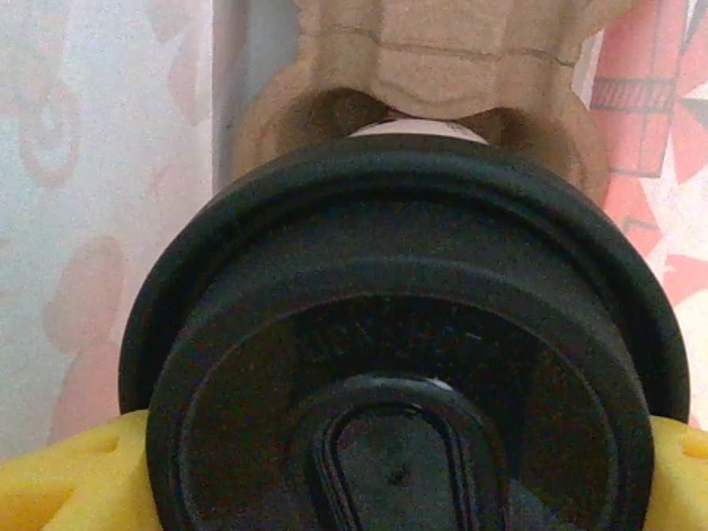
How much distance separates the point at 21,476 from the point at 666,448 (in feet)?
0.263

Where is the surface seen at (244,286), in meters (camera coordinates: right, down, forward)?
(-0.013, 0.003, 0.076)

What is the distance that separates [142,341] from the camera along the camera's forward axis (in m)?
0.094

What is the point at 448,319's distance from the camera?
0.248ft

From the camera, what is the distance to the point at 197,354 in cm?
7.9

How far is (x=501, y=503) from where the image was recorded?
0.085m

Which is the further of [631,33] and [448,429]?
[631,33]

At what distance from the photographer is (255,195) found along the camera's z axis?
8.6 cm

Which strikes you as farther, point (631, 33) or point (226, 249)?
point (631, 33)

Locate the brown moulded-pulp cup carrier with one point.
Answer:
(454, 11)

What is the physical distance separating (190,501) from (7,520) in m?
0.021

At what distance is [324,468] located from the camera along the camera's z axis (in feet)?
0.279

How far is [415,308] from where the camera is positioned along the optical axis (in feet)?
0.247

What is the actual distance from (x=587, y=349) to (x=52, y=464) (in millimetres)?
67

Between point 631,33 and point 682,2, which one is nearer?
point 682,2

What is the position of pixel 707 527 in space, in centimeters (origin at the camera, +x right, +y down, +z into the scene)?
(3.8, 2.8, 6.4)

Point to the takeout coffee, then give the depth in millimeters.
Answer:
(399, 371), 78 millimeters

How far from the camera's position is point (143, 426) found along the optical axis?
8.9 cm

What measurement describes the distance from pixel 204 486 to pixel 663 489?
5.9cm
